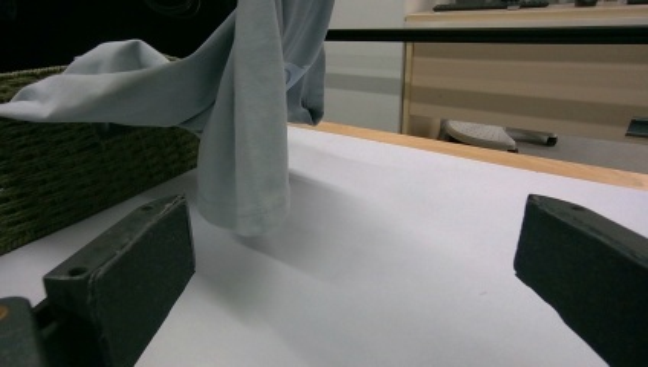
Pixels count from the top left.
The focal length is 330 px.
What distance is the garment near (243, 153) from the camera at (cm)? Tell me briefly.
21.7 cm.
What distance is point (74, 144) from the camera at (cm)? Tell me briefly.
32.0 cm.
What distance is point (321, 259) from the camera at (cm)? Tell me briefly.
26.8 cm.
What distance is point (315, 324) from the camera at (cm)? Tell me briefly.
21.3 cm.
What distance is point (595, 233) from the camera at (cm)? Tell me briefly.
7.1 cm.
